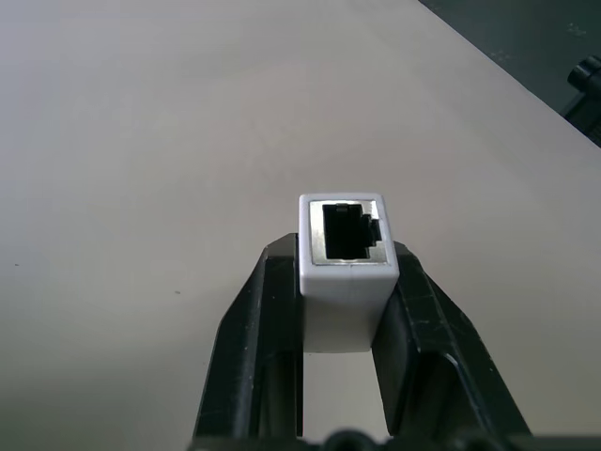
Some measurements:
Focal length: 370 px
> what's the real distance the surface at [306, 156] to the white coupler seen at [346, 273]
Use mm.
My estimate is 100 millimeters.
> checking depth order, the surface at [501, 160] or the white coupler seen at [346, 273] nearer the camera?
Closer: the white coupler seen at [346, 273]
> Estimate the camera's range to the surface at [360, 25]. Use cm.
It's about 21.9 centimeters away.
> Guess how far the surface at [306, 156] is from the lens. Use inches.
Depth: 6.3 inches.
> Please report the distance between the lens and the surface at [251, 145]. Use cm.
Roughly 16.3 centimeters from the viewpoint.
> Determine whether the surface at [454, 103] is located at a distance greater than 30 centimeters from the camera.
Nope
